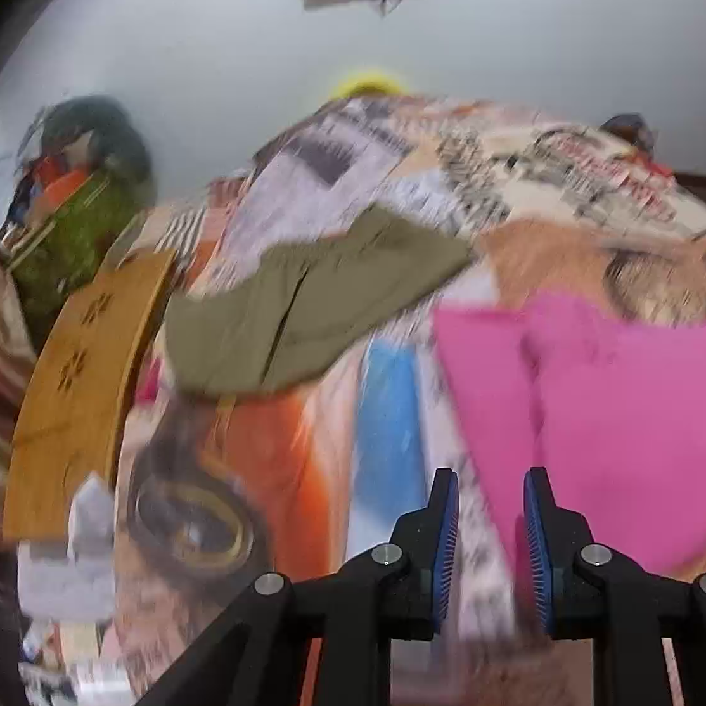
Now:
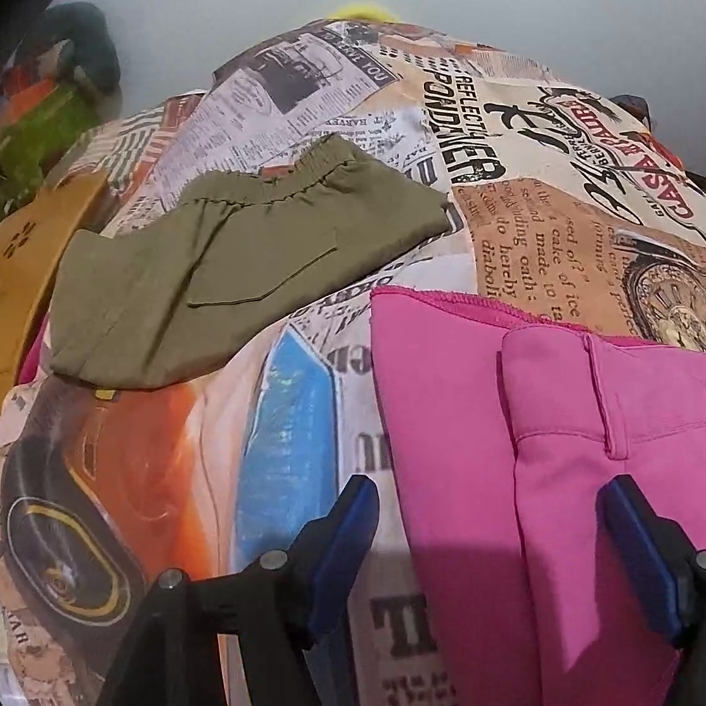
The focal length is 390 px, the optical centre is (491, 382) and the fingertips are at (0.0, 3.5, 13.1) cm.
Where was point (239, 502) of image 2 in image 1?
[353, 456]
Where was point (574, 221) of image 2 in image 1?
[565, 240]
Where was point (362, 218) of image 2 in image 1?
[409, 265]
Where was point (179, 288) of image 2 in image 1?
[278, 327]
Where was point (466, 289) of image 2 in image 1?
[489, 298]
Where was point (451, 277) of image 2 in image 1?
[478, 295]
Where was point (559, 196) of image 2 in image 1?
[553, 224]
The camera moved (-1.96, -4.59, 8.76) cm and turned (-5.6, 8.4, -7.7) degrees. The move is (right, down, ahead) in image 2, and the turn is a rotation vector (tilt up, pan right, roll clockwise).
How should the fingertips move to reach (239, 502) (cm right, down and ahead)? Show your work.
Same point in image 1: (353, 456)
Lens distortion: too large to triangulate
Depth ≈ 11.3 cm
Right of the camera ≈ -9.0 cm
Down from the camera ≈ 4.3 cm
From the fingertips = (right, down, depth) - fingertips = (-9.0, 4.3, 11.3) - (0.0, 3.5, 13.1) = (-9.0, 0.8, -1.8) cm
If I closed now, would that point be between the fingertips? no
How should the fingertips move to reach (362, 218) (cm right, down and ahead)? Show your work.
Same point in image 1: (409, 265)
Lens distortion: too large to triangulate
Depth ≈ 25.3 cm
Right of the camera ≈ -9.3 cm
Down from the camera ≈ -11.8 cm
From the fingertips = (right, down, depth) - fingertips = (-9.3, -11.8, 25.3) - (0.0, 3.5, 13.1) = (-9.3, -15.3, 12.2) cm
If I closed now, would that point be between the fingertips? no
